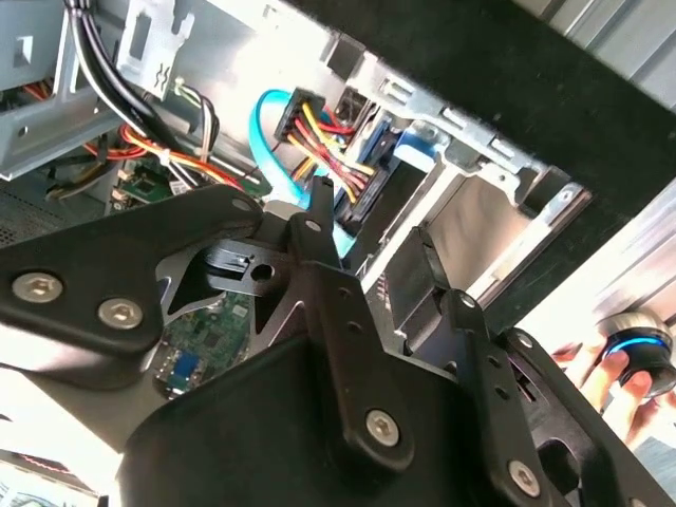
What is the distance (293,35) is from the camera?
14.3cm

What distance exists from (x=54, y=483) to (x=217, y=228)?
35.4 cm

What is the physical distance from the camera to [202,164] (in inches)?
9.93

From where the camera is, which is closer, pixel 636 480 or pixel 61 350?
pixel 61 350

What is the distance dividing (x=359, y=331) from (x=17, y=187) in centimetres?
37.9

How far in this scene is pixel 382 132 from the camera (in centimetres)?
17.8

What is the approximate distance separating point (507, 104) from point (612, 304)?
0.33m

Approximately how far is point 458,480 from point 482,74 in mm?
122

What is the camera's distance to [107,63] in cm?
19.8

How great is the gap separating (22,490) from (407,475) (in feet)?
1.31

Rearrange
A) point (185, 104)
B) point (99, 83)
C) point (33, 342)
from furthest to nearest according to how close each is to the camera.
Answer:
point (185, 104) > point (99, 83) > point (33, 342)

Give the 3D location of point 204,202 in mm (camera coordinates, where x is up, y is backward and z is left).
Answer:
(12, -102, 32)

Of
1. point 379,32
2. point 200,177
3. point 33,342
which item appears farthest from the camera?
point 200,177

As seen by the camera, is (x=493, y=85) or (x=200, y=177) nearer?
(x=493, y=85)

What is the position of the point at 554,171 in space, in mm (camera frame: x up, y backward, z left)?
(30, -157, -82)

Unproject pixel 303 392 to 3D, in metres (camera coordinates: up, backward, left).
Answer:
(-0.025, -0.073, 0.006)

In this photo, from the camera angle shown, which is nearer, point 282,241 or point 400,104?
point 282,241

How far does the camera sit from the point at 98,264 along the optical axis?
2.90 inches

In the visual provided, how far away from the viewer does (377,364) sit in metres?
0.08

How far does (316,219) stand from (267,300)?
2.7cm

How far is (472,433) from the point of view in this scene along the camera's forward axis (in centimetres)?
7.8

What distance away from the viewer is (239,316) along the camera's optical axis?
42.0 cm

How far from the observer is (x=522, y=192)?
16.7 cm
